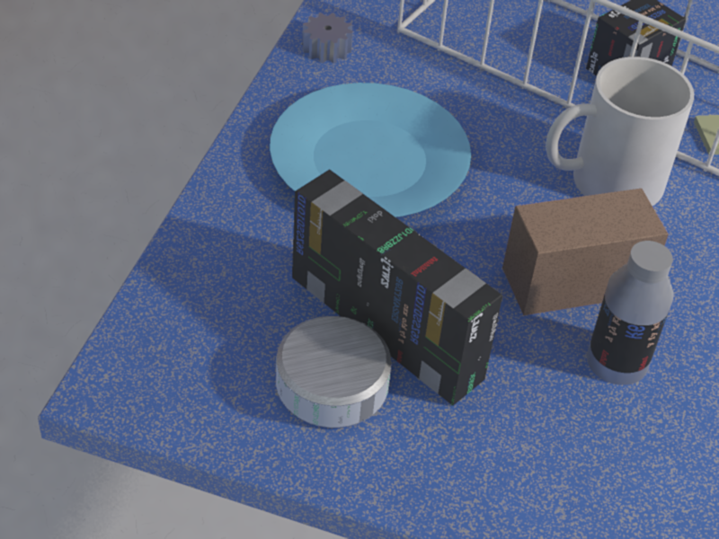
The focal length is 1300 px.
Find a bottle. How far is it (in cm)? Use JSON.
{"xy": [632, 315], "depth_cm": 94.5}
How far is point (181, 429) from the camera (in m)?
0.949
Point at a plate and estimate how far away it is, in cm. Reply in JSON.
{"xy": [374, 145], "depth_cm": 116.7}
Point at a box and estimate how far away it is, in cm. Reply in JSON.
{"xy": [575, 247], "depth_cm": 99.7}
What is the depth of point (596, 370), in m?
1.005
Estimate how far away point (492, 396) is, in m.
0.987
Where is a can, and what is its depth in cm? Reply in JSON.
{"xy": [332, 371], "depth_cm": 95.0}
